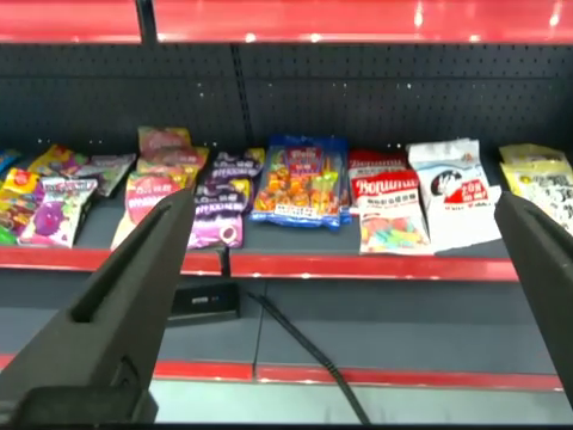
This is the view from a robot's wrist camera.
The z-distance from the camera to point (24, 183) is 825 millimetres.
The z-distance from the camera to point (178, 83) is 791 millimetres.
Of point (513, 389) and point (548, 197), the more remote from the camera is point (513, 389).
Seen from the camera, point (8, 337) lies at a depth of 1063 millimetres.
Point (265, 354) is at a depth of 951 millimetres.
